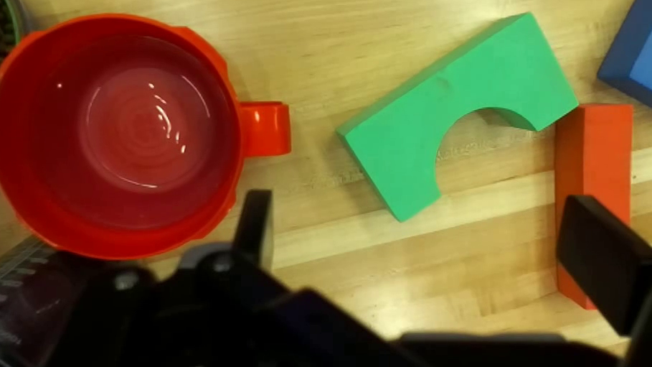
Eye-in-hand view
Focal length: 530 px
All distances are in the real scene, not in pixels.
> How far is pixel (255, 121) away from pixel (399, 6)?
about 0.139 m
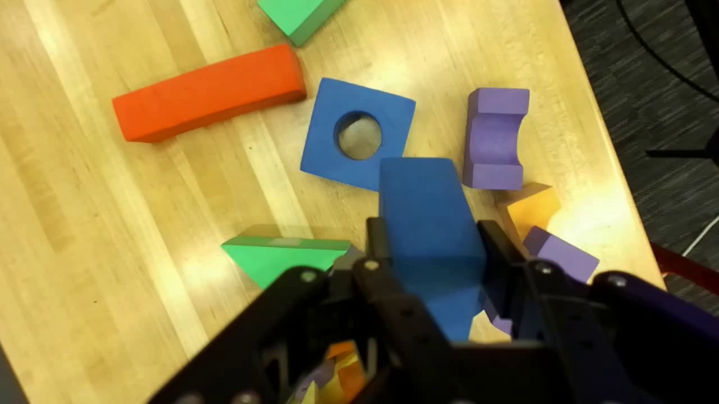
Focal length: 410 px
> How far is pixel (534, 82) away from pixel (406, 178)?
about 0.200 m
